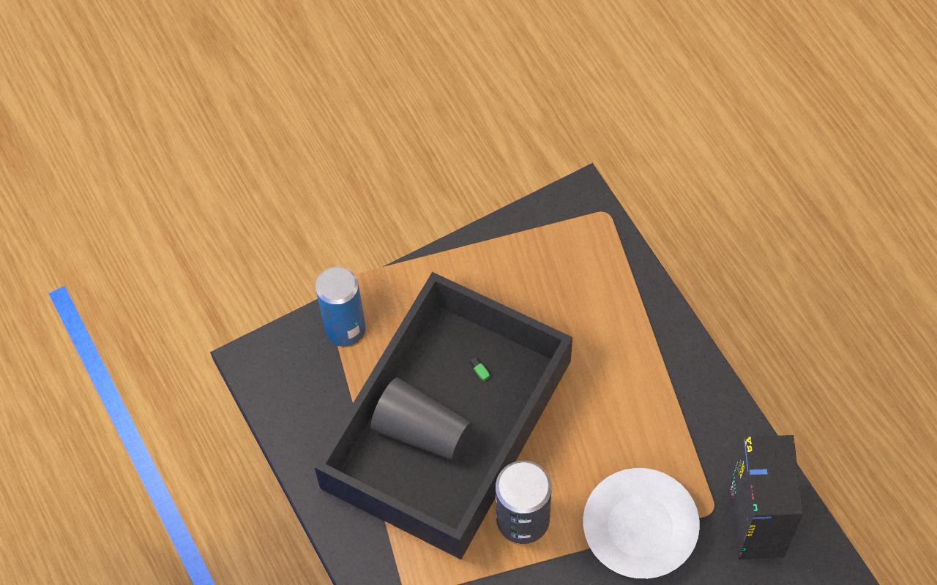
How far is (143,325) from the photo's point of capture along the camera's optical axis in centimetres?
309.2

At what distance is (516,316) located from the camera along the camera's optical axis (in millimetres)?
2244

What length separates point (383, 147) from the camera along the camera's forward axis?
324.1 centimetres

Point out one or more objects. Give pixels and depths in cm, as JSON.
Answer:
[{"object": "plate", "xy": [641, 523], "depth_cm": 219.4}, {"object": "plug", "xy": [480, 369], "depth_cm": 228.1}]

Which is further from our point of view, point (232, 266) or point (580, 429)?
point (232, 266)

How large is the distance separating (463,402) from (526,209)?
296mm

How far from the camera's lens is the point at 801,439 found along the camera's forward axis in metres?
2.97

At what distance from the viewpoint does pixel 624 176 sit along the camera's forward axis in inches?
126.10

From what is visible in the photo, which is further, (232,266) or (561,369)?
(232,266)

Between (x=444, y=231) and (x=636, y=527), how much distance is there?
3.534ft

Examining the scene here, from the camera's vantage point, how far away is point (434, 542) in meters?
2.17

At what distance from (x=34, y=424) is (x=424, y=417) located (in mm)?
1069

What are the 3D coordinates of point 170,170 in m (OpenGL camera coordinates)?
(-0.539, 0.222, -3.230)

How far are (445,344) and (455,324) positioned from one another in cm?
3.1

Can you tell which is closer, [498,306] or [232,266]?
[498,306]

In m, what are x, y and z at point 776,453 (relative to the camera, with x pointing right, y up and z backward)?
(0.357, -0.186, -2.066)

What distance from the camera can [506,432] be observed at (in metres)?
2.25

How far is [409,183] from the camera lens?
320.6 centimetres
